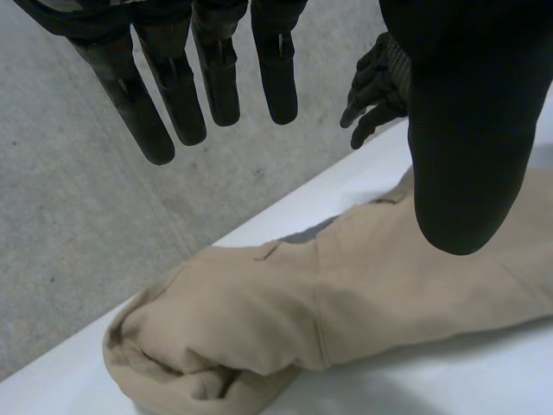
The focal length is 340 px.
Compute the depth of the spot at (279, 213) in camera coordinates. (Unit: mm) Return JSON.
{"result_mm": 667}

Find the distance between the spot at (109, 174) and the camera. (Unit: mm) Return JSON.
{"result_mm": 598}

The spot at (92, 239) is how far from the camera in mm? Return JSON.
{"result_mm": 590}

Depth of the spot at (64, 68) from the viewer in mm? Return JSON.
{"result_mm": 562}

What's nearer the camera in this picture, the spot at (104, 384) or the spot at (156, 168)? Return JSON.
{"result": "spot at (104, 384)"}

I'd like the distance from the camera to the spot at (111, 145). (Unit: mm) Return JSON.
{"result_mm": 598}

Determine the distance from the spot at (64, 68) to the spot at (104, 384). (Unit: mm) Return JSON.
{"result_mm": 496}

